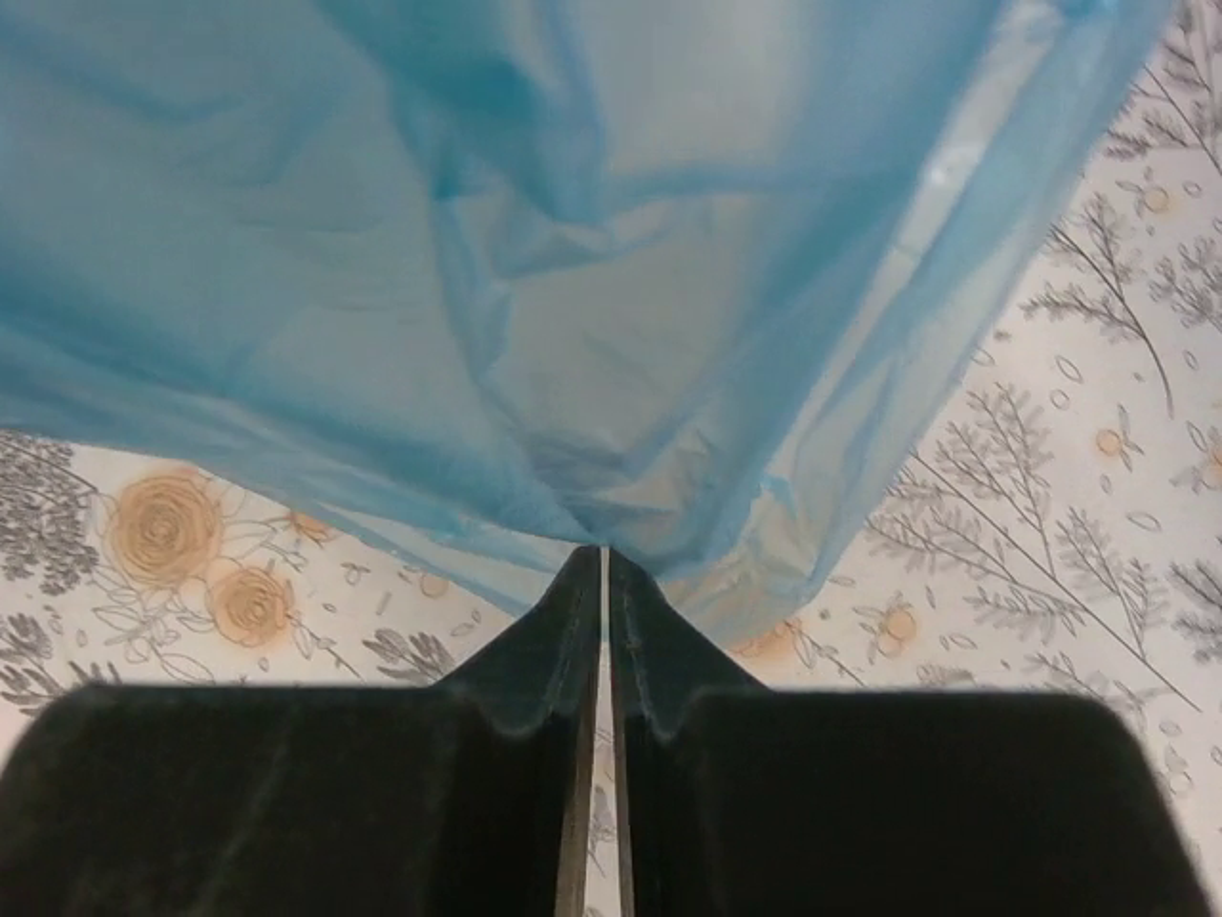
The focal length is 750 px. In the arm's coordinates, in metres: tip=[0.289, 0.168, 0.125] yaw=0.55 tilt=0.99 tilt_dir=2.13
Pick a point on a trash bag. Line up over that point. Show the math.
Trash bag: pixel (503, 285)
Going straight down, the gripper lands at: (612, 561)
Offset right in the image: about -0.035 m
Offset up in the image: about 0.088 m
Image right, in the arm's axes = (cos(yaw), sin(yaw)) = (cos(0.55), sin(0.55)) = (0.853, 0.523)
Image up, in the arm's axes = (-sin(yaw), cos(yaw)) = (-0.523, 0.853)
Move = offset right * image right + offset up * image up = -0.035 * (0.853, 0.523) + 0.088 * (-0.523, 0.853) = (-0.076, 0.057) m
New position = tip + move = (0.289, 0.168) + (-0.076, 0.057) = (0.213, 0.225) m
Distance to move = sqrt((-0.076)^2 + 0.057^2) = 0.095 m
Lined up before the move (within 0.02 m)? 0.095 >= 0.02, so no
